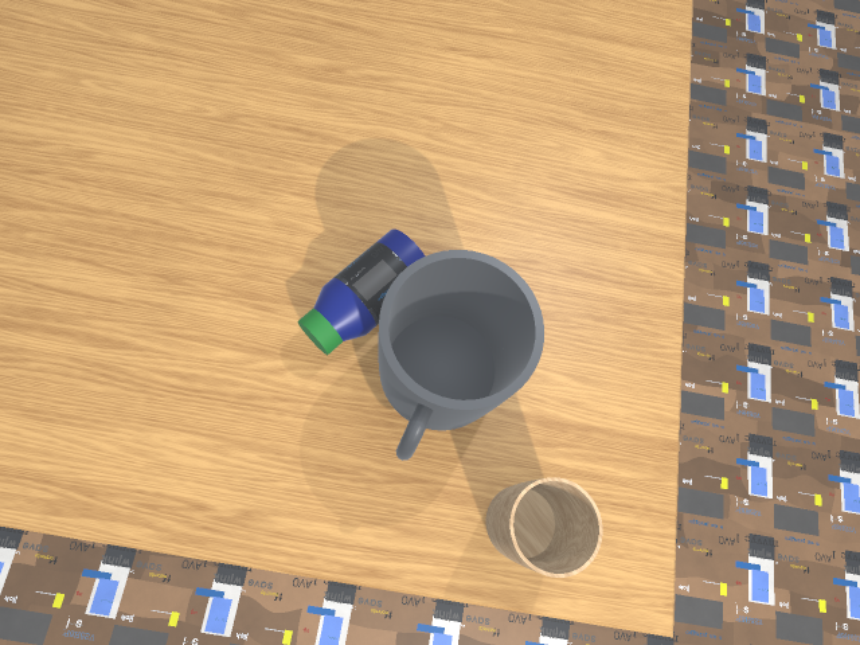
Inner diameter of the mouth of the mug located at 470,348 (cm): 8.0 centimetres
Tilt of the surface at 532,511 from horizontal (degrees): 0 deg
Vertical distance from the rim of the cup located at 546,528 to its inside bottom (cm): 7.5 centimetres
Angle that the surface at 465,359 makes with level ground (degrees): 0 deg
